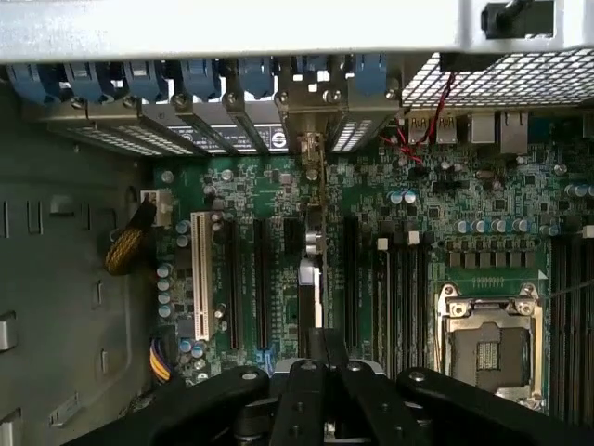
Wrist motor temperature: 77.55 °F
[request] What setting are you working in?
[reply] I'm working inside an open metal computer case with a green motherboard.
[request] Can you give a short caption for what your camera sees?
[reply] A robot gripper reaches down into an open computer, among its expansion slots.
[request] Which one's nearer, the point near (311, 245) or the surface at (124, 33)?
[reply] the surface at (124, 33)
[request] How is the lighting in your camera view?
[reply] The lighting is uneven, with the left side of the view dim and some metal parts shining brightly.
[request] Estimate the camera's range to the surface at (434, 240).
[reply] 250 millimetres
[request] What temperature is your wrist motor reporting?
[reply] My wrist motor is reporting 77.55 °F.
